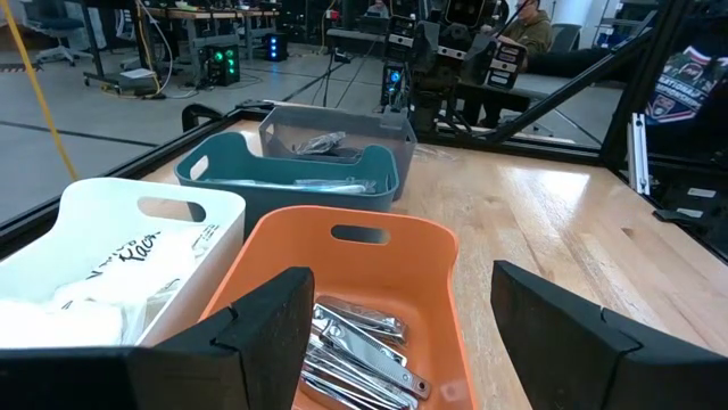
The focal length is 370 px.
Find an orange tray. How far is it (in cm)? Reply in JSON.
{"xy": [390, 277], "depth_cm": 30.5}
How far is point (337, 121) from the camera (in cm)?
55.9
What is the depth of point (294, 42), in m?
4.439
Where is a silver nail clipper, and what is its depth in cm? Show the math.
Position in the image: (382, 325)
Edge pixels: (327, 308), (404, 333)
Apparent size = √((404 − 327)² + (333 − 308)²) = 81 px
Physical size ≈ 6.3 cm
Depth = focal length × physical size ÷ apparent size = 370 × 6.3 ÷ 81 = 28.8 cm
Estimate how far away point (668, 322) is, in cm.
32.5
